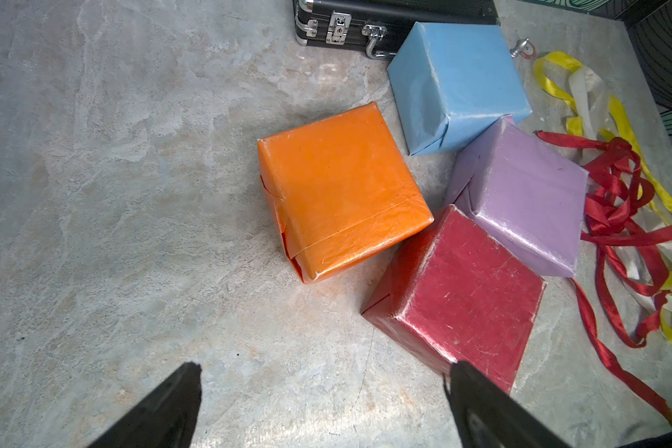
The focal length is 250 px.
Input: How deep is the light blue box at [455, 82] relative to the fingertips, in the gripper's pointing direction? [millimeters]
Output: 276
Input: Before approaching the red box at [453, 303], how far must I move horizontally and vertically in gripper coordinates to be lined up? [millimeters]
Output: right by 121 / down by 79
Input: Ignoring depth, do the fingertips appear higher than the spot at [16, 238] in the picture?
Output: no
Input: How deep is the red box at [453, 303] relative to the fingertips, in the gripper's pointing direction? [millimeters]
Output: 120
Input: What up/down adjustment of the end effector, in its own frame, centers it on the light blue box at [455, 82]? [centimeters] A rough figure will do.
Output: up by 10
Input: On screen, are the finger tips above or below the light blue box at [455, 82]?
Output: below
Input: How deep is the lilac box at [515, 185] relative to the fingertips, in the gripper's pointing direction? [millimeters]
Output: 209
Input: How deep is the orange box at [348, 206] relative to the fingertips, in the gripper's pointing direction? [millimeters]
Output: 154
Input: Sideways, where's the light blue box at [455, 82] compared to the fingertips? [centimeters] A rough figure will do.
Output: right by 16
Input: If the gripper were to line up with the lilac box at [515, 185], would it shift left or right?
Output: right
